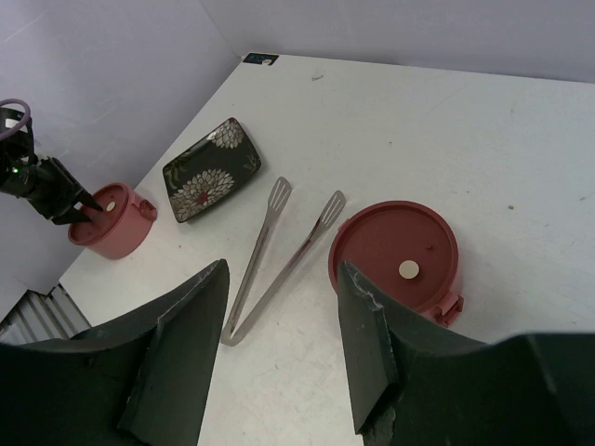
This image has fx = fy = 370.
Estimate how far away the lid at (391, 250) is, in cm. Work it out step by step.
True size ≈ 14.1 cm
Edge pixels: (337, 236), (456, 267)
Apparent size = √((456 - 337)² + (267 - 236)²) = 123 px
Depth = focal length × true size / apparent size = 370 × 14.1 / 123 = 42.4 cm
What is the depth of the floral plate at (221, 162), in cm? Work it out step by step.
True size ≈ 19.6 cm
Edge pixels: (169, 197), (250, 141)
Apparent size = √((250 - 169)² + (197 - 141)²) = 98 px
Depth = focal length × true size / apparent size = 370 × 19.6 / 98 = 74.0 cm
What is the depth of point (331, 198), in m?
0.562
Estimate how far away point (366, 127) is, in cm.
61.9
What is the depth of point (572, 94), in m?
0.490
